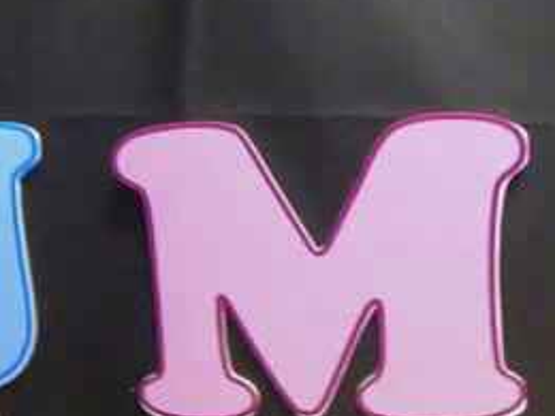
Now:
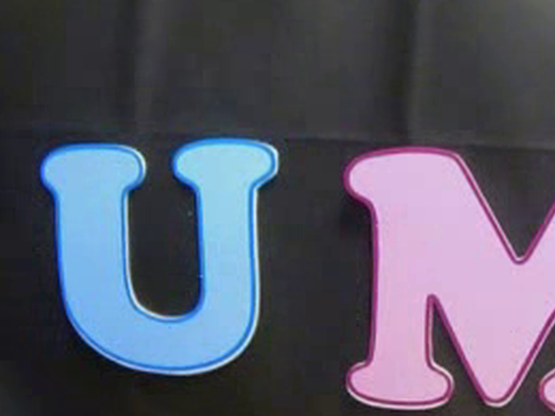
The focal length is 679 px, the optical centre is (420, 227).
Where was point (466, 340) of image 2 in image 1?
[266, 344]
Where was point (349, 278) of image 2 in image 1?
[126, 278]
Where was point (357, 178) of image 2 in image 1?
[126, 161]
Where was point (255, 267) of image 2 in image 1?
[26, 270]
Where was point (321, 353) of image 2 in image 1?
[107, 365]
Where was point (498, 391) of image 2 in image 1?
[310, 401]
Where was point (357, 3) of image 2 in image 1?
out of view
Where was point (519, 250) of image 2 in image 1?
[318, 238]
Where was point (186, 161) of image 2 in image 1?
out of view
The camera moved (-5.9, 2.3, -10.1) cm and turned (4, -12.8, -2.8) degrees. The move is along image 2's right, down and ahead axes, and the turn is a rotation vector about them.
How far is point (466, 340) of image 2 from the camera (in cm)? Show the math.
In image 1: (266, 344)
Lens distortion: too large to triangulate
Estimated depth ~ 68.7 cm
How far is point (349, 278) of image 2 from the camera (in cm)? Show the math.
In image 1: (126, 278)
Lens distortion: too large to triangulate
Estimated depth ~ 71.2 cm
